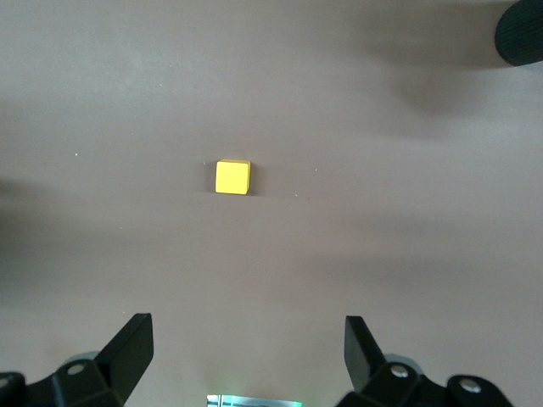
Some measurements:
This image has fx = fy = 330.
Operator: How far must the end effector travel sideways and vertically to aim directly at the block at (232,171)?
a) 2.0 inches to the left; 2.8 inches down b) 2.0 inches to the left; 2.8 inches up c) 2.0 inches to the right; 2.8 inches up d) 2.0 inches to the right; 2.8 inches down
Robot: b
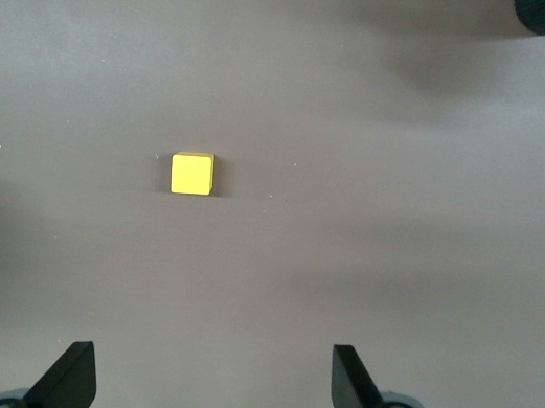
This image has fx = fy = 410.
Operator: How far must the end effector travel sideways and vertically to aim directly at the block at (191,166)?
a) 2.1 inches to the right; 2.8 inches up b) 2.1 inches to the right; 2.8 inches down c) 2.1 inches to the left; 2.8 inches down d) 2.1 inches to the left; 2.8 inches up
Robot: d
